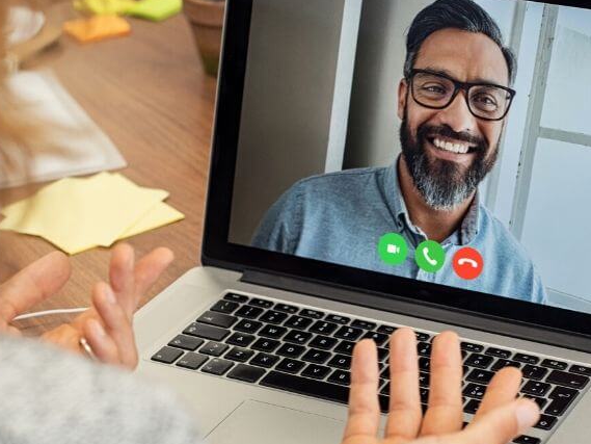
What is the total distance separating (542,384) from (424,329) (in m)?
0.12

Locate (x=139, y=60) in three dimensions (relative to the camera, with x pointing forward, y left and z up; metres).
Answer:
(1.57, 0.19, 0.20)

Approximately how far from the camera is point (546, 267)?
954 millimetres

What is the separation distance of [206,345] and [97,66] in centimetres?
67

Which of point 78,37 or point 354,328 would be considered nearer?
point 354,328

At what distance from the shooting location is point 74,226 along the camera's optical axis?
1.21 m

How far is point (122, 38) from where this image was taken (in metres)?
1.64

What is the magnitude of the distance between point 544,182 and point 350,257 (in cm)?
17

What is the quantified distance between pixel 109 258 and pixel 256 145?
0.20 m

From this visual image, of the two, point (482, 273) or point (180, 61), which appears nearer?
point (482, 273)

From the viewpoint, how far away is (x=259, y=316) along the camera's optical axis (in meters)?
1.01

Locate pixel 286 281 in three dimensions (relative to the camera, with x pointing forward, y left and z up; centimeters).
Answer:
(106, 1, -5)

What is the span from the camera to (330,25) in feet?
3.40

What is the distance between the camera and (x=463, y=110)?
971 mm

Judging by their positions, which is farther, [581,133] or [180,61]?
[180,61]

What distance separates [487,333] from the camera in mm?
970

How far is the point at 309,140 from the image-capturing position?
1.04 metres

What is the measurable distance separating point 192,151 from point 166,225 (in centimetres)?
17

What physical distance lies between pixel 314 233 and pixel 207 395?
19cm

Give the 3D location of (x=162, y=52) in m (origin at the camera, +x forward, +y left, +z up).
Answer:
(1.59, 0.17, 0.21)

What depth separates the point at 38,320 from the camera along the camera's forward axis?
3.46ft

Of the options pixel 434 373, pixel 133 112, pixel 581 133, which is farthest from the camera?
pixel 133 112

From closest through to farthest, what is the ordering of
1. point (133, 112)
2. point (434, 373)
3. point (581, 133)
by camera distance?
point (434, 373) → point (581, 133) → point (133, 112)
